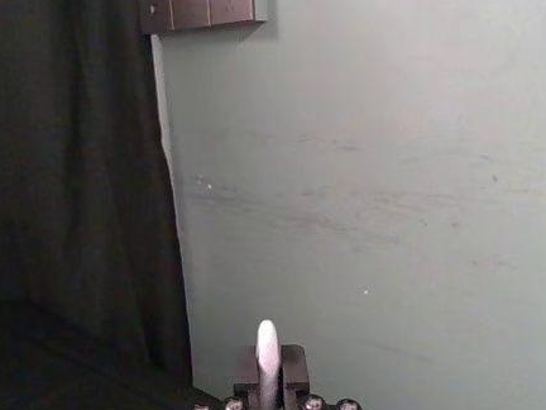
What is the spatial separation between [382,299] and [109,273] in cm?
50.5

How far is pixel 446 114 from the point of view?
2.155 feet

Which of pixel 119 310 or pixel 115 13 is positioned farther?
pixel 119 310

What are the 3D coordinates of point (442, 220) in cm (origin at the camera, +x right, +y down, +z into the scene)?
(23.3, 2.1, 70.6)

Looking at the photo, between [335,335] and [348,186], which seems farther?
[335,335]

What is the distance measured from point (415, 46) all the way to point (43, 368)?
678 mm

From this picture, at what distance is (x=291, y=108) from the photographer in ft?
2.565

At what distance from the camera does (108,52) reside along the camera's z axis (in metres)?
0.836

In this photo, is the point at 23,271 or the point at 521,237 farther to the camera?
the point at 23,271

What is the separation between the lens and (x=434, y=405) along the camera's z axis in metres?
0.808

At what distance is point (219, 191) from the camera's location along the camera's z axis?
92.0 cm

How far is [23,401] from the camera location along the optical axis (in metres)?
0.639

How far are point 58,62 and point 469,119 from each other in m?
0.636

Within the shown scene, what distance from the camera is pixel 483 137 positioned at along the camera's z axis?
64.2 centimetres

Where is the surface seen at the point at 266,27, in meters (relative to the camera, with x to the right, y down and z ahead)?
(-0.011, -0.276, 0.759)

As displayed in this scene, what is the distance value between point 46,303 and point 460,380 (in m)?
0.716

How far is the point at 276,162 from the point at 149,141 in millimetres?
254

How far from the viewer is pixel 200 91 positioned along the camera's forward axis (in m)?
0.871

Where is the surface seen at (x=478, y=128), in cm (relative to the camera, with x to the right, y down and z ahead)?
(25.8, -9.7, 64.1)

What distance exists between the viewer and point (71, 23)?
792 mm

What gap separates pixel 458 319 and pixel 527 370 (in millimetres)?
104

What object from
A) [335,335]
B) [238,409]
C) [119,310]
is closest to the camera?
[238,409]

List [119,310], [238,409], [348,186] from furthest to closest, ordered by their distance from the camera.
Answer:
[119,310], [348,186], [238,409]
